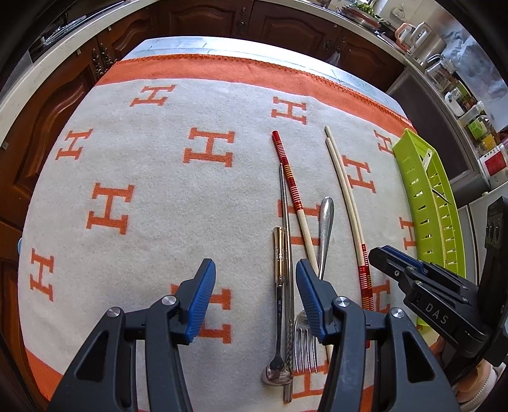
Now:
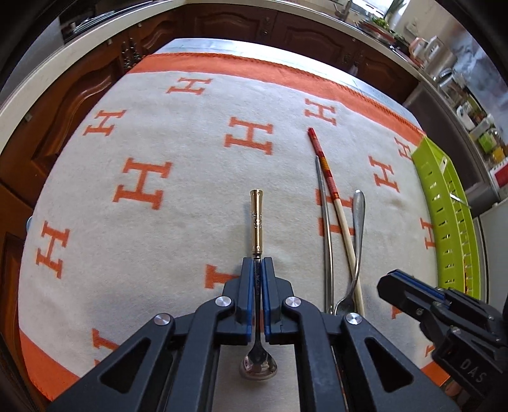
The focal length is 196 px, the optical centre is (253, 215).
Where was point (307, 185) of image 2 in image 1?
[268, 196]
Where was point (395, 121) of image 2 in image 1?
[375, 111]
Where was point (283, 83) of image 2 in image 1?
[251, 81]
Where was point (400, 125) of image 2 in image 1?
[382, 115]
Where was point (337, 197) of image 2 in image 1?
[300, 207]
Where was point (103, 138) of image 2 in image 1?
[73, 161]
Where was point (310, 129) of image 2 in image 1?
[274, 132]
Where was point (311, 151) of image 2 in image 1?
[275, 158]
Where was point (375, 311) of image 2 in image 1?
hidden
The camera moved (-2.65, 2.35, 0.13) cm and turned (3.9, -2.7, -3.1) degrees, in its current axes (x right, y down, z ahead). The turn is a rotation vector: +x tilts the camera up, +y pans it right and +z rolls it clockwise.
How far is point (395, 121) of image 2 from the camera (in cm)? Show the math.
Match in image 1: (375, 111)
Lens distortion: too large to triangulate
Depth by eye ≈ 28.3 cm
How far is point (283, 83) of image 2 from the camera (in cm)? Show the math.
Match in image 1: (251, 81)
Lens distortion: too large to triangulate
Depth by eye ≈ 23.4 cm
